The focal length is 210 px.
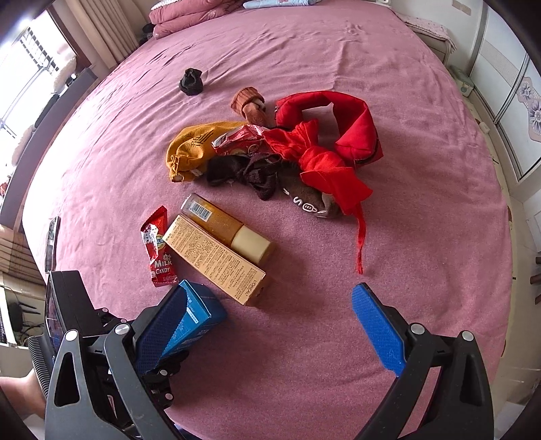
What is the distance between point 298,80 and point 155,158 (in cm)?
30.5

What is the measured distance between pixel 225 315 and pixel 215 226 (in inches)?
3.70

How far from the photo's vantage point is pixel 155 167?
30.6 centimetres

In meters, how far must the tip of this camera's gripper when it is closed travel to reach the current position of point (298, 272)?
0.084

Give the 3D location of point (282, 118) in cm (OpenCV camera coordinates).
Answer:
(1.7, -14.1, 24.3)

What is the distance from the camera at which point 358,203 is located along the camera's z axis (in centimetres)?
19.2

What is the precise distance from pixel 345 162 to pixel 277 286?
152mm

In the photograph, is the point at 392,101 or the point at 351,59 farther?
the point at 351,59

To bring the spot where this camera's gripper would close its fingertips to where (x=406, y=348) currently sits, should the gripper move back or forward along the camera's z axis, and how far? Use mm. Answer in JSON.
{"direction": "back", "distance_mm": 72}

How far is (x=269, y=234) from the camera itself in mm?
229

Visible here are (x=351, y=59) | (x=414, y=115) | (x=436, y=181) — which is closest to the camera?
(x=436, y=181)

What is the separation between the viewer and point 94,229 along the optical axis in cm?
29.3

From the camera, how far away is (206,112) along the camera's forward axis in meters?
0.333

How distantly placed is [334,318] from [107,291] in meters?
0.327

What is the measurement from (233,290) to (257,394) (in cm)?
11.8

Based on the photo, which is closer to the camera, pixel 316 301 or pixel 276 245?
pixel 316 301

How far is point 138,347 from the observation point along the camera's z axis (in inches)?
2.38

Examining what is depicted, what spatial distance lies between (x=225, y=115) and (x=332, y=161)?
0.229 meters

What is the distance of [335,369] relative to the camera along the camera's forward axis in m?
0.162

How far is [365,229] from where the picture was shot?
18.9cm

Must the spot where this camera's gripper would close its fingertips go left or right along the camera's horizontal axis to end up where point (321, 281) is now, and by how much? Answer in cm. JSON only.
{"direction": "right", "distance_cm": 5.2}

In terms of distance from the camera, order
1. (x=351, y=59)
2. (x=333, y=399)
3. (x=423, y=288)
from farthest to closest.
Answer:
(x=351, y=59)
(x=423, y=288)
(x=333, y=399)

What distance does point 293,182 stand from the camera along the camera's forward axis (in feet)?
0.755

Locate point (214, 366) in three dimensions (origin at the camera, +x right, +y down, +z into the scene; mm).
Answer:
(-60, 151, 183)

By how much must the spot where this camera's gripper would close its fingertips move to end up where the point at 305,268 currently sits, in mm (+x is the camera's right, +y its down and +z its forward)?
(36, 6, 78)

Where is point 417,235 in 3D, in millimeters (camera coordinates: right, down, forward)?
(171, 9, 196)

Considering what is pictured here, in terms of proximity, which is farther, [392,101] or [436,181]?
[392,101]
